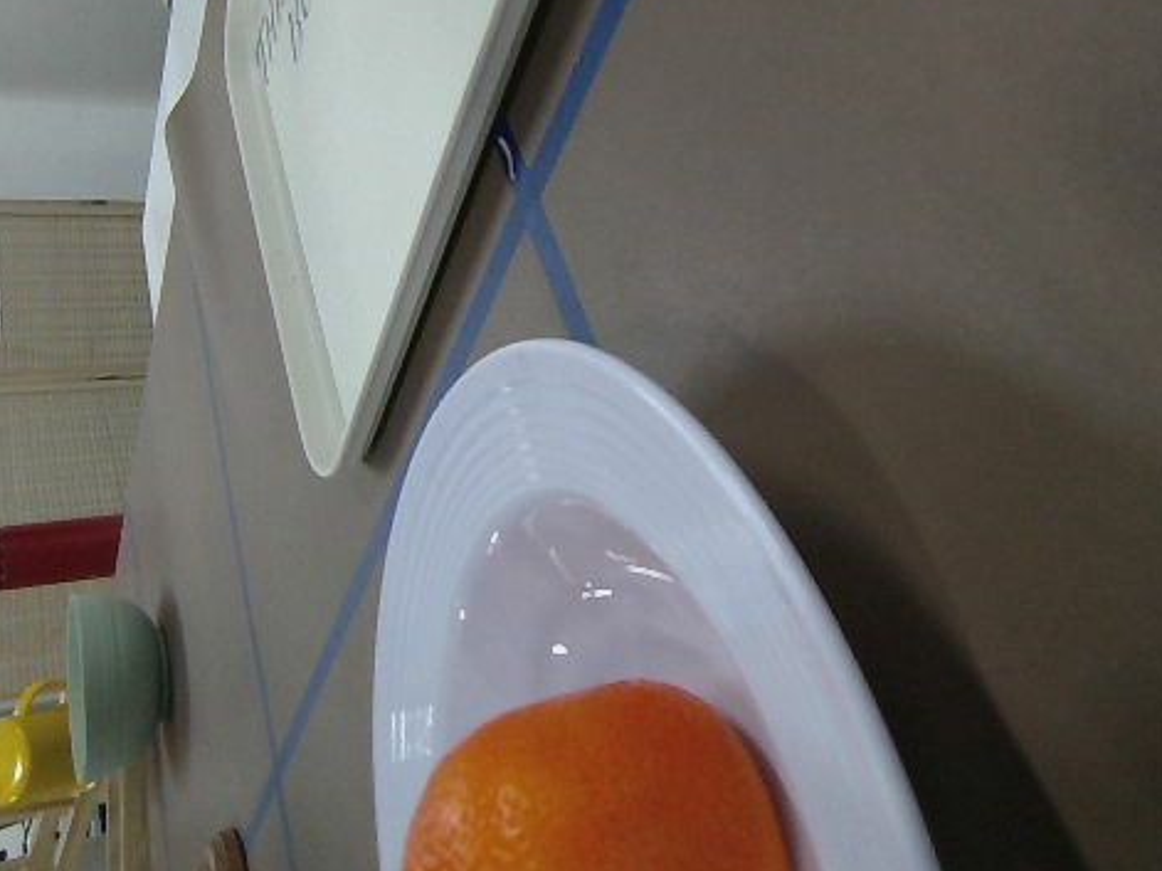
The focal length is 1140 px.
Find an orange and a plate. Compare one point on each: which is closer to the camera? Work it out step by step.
Orange: pixel (625, 780), depth ≈ 18.1 cm
Plate: pixel (581, 546), depth ≈ 22.8 cm
Compare the depths: 18.1 < 22.8
Answer: orange
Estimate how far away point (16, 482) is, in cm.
196.7
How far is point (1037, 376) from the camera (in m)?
0.160
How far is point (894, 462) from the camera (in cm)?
18.4
